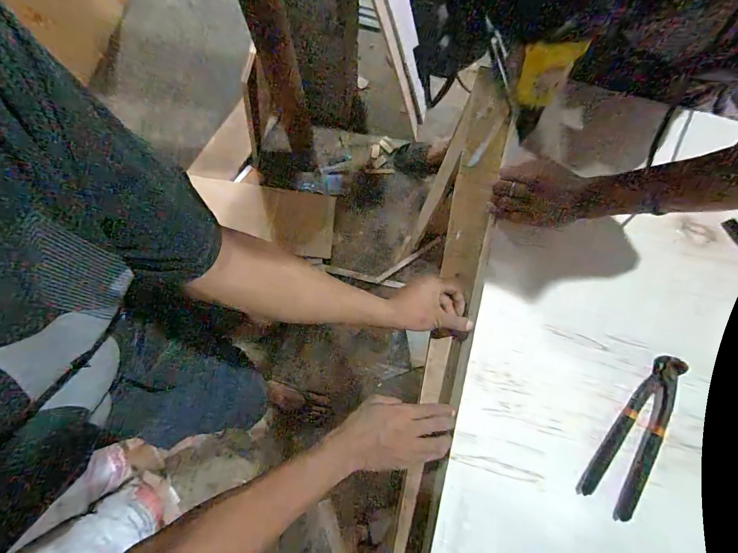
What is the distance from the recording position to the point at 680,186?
426mm

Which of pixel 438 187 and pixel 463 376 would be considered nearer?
pixel 463 376

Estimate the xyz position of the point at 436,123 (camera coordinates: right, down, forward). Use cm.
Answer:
(29.1, -66.0, 153.8)

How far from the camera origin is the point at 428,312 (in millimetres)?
490

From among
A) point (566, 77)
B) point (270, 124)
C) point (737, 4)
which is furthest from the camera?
point (270, 124)

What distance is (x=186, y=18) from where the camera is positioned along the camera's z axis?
1.609 metres

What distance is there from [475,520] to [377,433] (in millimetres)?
176

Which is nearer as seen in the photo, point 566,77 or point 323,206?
point 566,77

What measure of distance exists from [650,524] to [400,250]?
1058 mm

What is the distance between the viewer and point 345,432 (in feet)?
1.423

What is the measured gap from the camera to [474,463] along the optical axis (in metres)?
0.467

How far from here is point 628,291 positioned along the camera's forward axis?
523 mm

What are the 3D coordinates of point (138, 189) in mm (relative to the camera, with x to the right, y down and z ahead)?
(-177, -67, 275)

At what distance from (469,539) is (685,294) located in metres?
0.463

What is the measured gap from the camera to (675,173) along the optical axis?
427 mm

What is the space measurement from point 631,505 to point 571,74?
0.545 meters

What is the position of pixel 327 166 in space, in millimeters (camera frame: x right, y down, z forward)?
(-167, -438, 1416)

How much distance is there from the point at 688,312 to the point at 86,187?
72.8cm

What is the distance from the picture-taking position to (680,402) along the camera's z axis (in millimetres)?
492

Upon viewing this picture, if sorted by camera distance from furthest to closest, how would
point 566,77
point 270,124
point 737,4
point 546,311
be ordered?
point 270,124
point 546,311
point 566,77
point 737,4

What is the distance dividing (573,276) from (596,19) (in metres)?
0.316

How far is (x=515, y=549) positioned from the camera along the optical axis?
455mm

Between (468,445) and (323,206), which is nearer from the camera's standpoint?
(468,445)
